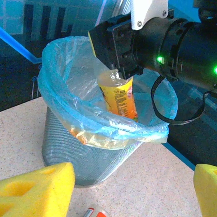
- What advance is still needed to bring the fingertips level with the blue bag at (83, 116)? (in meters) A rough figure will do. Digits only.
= 0.15
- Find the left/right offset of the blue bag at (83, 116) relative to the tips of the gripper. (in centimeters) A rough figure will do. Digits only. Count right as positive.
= -7
